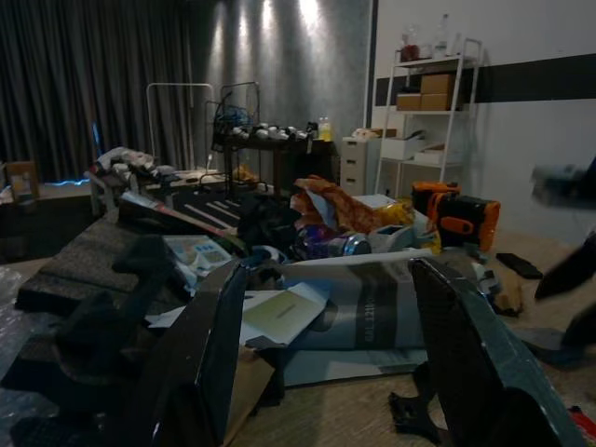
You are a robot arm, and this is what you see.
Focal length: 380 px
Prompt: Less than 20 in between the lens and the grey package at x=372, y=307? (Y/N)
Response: Y

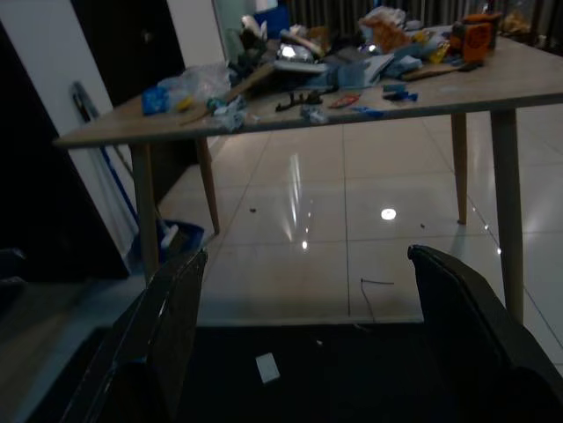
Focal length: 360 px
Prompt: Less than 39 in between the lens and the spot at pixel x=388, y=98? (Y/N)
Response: Y

